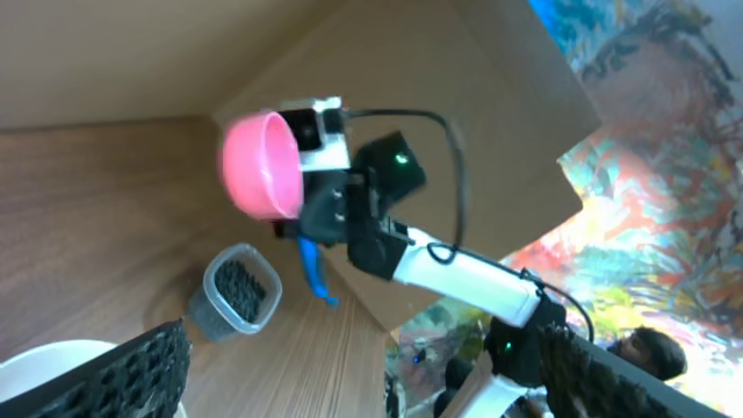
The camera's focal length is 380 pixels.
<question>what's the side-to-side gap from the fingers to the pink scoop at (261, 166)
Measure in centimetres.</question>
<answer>Left 7.0 centimetres</answer>
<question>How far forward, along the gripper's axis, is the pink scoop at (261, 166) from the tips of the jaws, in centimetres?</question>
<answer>15.6 centimetres</answer>
